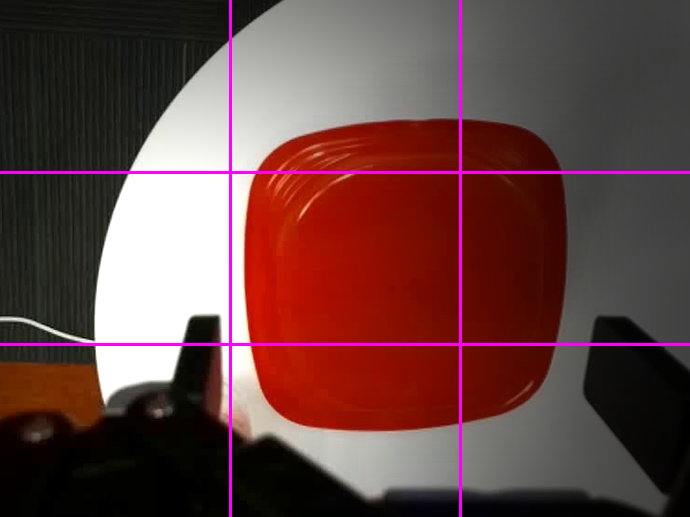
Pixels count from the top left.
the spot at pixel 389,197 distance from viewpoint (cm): 49.6
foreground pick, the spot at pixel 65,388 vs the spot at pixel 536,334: spot at pixel 536,334
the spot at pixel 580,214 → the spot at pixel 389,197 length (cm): 15.5
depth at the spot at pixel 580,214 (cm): 54.3
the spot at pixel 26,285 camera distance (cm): 122.1
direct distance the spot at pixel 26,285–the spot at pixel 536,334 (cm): 100.0
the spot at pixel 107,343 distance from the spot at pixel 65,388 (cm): 85.6
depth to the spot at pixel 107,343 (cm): 52.7
